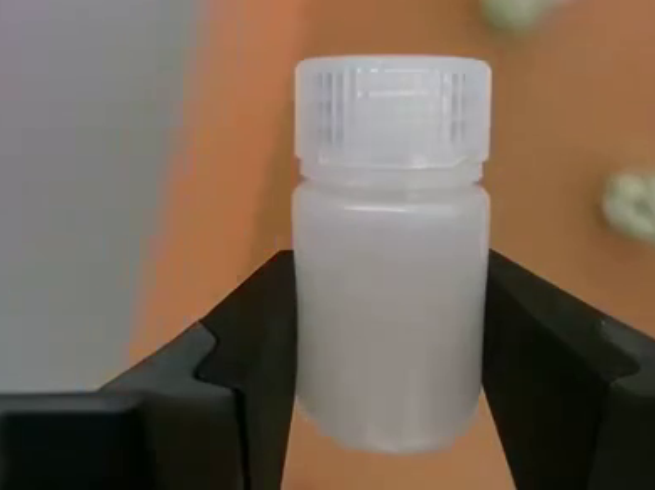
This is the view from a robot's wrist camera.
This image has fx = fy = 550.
Query: Which of the two, the bottle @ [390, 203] or the cap @ [390, 109], is wider in reality?
Result: the bottle
Query: Which vertical direction in the image is the cap @ [390, 109] from the bottle? Answer up or down.
Result: up
